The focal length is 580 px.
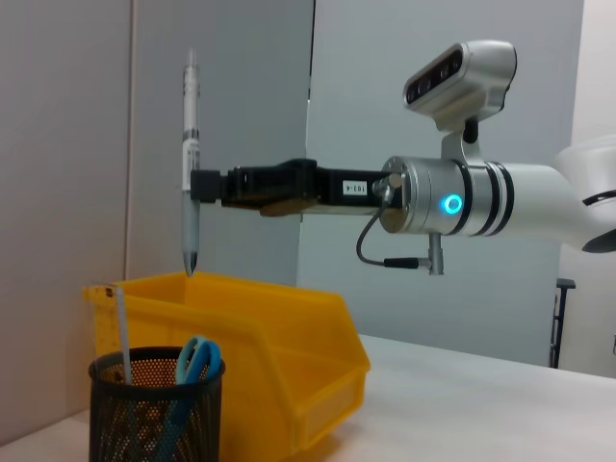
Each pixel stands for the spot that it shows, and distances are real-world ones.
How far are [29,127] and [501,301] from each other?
0.699 meters

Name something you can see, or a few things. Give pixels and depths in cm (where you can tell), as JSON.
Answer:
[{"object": "scissors", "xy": [192, 371], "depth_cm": 37.7}, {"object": "pen", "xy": [190, 164]}]

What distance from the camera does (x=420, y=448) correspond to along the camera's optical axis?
0.515 metres

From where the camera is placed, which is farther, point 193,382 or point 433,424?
point 433,424

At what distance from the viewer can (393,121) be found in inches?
35.77

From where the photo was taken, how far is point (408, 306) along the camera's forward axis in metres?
0.920

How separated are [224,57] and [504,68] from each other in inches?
15.24

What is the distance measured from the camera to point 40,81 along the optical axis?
47.6cm

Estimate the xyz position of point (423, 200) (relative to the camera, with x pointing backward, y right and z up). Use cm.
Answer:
(-42.3, 8.8, 2.3)

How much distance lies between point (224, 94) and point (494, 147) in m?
0.420

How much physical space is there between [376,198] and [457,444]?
0.814 feet

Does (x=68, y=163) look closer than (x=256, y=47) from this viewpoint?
Yes

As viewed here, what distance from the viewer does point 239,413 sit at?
0.446 meters

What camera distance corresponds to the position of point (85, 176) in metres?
0.527

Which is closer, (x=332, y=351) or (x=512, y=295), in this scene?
(x=332, y=351)

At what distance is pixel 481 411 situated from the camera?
610mm

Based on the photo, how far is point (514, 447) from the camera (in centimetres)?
52.8

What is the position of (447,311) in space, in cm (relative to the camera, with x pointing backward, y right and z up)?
(-90.7, 22.5, -12.1)
